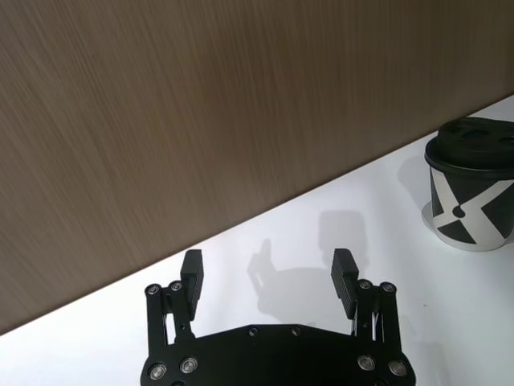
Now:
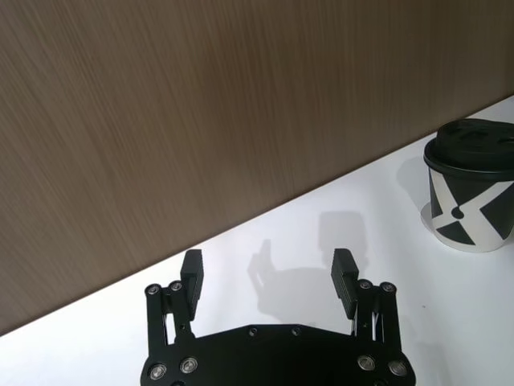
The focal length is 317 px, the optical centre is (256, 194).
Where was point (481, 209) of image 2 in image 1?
[482, 208]
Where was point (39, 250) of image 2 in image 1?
[40, 249]
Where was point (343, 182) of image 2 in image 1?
[344, 181]
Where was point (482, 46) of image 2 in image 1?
[483, 44]
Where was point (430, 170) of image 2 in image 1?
[431, 169]
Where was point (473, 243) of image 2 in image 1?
[474, 242]
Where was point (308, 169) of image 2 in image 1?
[309, 168]
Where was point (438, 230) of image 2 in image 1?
[439, 229]
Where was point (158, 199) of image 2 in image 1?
[158, 198]
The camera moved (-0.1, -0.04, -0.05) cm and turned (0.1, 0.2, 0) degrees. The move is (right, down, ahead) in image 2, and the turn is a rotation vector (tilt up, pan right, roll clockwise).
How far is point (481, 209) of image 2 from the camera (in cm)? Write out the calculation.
Same point in image 1: (482, 208)
Lens distortion: small
With the camera's turn undone = (482, 208) rotated by (-0.1, -0.2, 0) degrees = (480, 209)
Disparity in x = 480 - 481 = -1 px, too small to triangulate
Estimated depth: about 26.6 cm
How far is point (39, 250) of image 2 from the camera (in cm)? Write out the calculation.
Same point in image 1: (40, 249)
Lens distortion: small
With the camera's turn undone = (40, 249) rotated by (-0.1, -0.2, 0) degrees = (38, 250)
Disparity in x = 38 - 39 = -1 px, too small to triangulate
Estimated depth: about 32.0 cm
